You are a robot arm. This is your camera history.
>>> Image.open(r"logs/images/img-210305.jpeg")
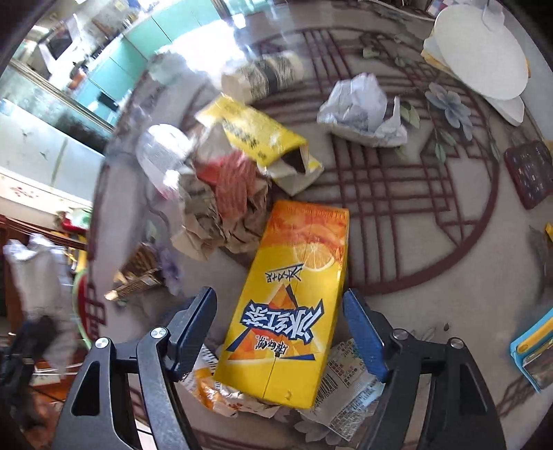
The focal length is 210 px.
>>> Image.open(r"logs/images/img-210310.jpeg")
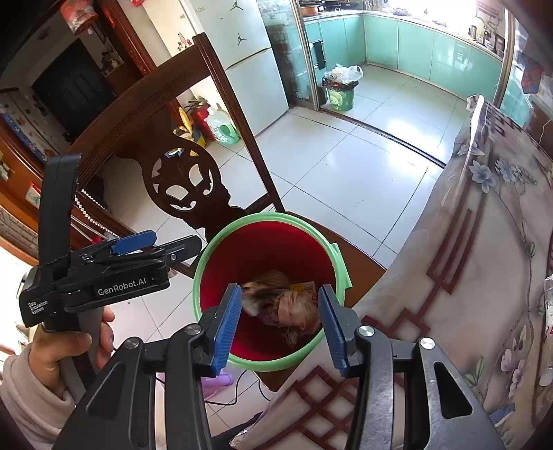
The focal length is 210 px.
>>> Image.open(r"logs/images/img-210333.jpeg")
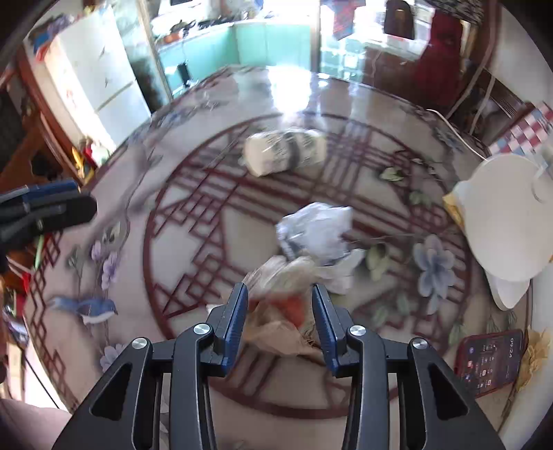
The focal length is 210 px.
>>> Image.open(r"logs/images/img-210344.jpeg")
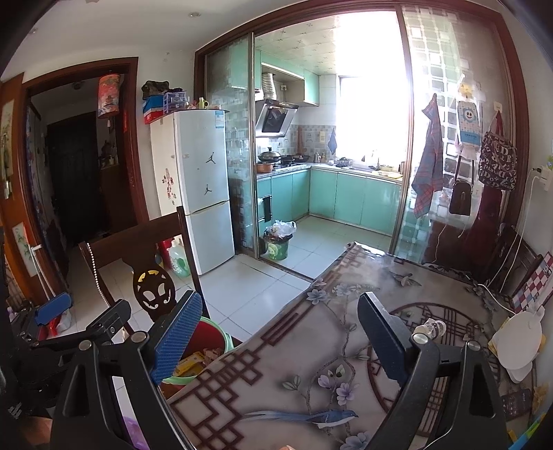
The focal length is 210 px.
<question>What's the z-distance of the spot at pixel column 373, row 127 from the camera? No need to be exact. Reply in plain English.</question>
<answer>The spot at pixel column 373, row 127 appears at a camera distance of 261 centimeters.</answer>
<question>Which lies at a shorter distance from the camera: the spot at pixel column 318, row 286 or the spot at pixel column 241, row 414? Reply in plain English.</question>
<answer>Between the spot at pixel column 318, row 286 and the spot at pixel column 241, row 414, the lens is nearest to the spot at pixel column 241, row 414.</answer>
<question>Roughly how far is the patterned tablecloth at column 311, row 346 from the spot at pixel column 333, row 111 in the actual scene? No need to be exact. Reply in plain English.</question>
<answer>The actual distance between the patterned tablecloth at column 311, row 346 and the spot at pixel column 333, row 111 is close to 339 centimeters.</answer>
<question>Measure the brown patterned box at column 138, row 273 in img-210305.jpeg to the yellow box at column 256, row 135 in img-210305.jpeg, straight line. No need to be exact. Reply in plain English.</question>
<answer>In the real scene, the brown patterned box at column 138, row 273 in img-210305.jpeg and the yellow box at column 256, row 135 in img-210305.jpeg are separated by 20 centimeters, point to point.</answer>
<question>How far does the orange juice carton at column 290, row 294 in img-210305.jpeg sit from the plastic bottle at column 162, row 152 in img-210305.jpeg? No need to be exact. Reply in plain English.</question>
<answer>A string stretched from the plastic bottle at column 162, row 152 in img-210305.jpeg to the orange juice carton at column 290, row 294 in img-210305.jpeg would measure 18 centimeters.</answer>
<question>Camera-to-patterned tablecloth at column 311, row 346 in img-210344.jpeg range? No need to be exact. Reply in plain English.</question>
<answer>The z-distance from the camera to the patterned tablecloth at column 311, row 346 in img-210344.jpeg is 44 centimeters.</answer>
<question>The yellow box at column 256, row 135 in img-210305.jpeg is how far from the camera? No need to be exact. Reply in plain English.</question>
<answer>Measured from the camera, the yellow box at column 256, row 135 in img-210305.jpeg is 16 centimeters away.</answer>
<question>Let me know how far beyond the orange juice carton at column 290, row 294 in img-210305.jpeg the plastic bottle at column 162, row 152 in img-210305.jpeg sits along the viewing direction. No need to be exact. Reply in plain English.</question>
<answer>Compared with the orange juice carton at column 290, row 294 in img-210305.jpeg, the plastic bottle at column 162, row 152 in img-210305.jpeg is farther from the lens by 6 centimeters.</answer>
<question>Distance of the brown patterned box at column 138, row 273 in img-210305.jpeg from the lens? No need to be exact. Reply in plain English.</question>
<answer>Looking through the camera, the brown patterned box at column 138, row 273 in img-210305.jpeg is about 22 centimeters away.</answer>
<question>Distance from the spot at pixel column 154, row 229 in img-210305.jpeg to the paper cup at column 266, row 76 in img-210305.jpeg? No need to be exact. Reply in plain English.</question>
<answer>The estimated distance from the spot at pixel column 154, row 229 in img-210305.jpeg to the paper cup at column 266, row 76 in img-210305.jpeg is 23 centimeters.</answer>
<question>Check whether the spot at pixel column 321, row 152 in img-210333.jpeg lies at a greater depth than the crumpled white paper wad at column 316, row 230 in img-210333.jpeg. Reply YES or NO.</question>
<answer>YES</answer>
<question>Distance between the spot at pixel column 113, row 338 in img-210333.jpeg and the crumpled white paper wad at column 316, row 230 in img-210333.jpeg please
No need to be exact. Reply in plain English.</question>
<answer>The vector from the spot at pixel column 113, row 338 in img-210333.jpeg to the crumpled white paper wad at column 316, row 230 in img-210333.jpeg has a length of 24 centimeters.</answer>
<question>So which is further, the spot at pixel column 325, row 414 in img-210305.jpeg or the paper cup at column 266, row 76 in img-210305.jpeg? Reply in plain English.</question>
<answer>Seen from the camera, of the spot at pixel column 325, row 414 in img-210305.jpeg and the paper cup at column 266, row 76 in img-210305.jpeg the further one is the paper cup at column 266, row 76 in img-210305.jpeg.</answer>
